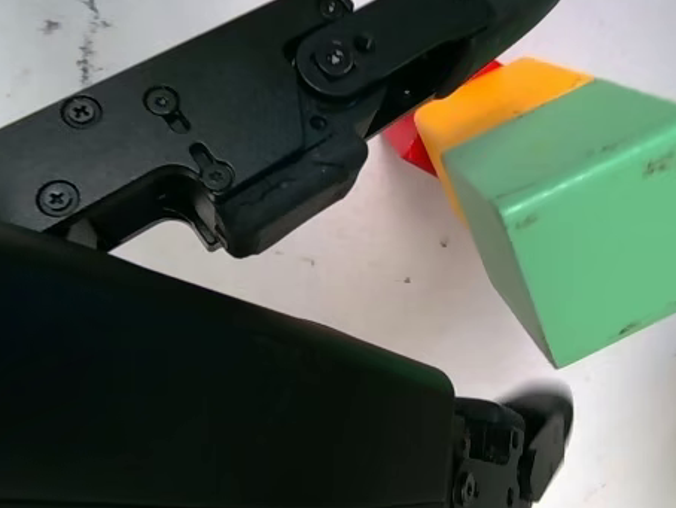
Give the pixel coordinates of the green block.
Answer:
(591,230)

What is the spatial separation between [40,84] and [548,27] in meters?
0.209

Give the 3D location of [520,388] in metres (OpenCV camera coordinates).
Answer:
(0.106, 0.078, 0.333)

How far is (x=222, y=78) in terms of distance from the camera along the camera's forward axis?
0.081 metres

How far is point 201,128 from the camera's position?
80mm

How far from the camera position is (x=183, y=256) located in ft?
0.897

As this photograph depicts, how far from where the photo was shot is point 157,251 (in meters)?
0.271

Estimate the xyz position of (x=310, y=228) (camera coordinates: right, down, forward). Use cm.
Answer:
(-1.2, -1.2, 27.4)

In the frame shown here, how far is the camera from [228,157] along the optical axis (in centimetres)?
8.1

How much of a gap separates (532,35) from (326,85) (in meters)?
0.196

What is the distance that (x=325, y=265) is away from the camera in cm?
28.4

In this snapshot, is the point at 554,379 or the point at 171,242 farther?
the point at 554,379

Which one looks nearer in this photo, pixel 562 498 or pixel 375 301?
pixel 375 301

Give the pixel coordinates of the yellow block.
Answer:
(504, 102)

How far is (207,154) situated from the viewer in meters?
0.081

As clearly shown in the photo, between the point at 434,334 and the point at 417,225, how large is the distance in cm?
6.5

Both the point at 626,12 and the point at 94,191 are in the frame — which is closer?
the point at 94,191

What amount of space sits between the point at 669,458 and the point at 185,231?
34.3cm

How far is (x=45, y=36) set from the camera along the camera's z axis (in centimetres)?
22.8
